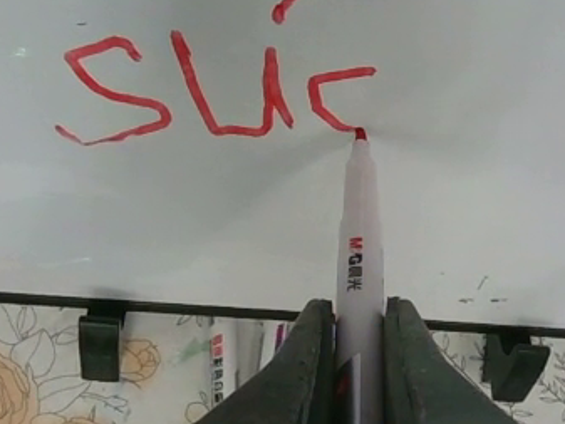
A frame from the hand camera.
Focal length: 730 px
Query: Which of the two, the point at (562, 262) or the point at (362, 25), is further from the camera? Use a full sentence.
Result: Between the point at (362, 25) and the point at (562, 262), the one that lies farther from the camera is the point at (562, 262).
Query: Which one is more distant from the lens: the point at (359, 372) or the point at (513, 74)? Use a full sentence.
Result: When the point at (359, 372) and the point at (513, 74) are compared by camera distance, the farther is the point at (513, 74).
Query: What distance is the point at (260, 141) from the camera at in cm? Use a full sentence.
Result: Along the camera's viewing axis, the point at (260, 141) is 19.9 cm out.
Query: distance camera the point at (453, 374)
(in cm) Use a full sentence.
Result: From the lens, the point at (453, 374) is about 10.1 cm away.
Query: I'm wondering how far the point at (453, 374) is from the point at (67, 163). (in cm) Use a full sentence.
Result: The point at (453, 374) lies at a distance from the point at (67, 163) of about 13.9 cm.
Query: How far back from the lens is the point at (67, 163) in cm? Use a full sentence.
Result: Relative to the camera, the point at (67, 163) sits at a depth of 20.7 cm.
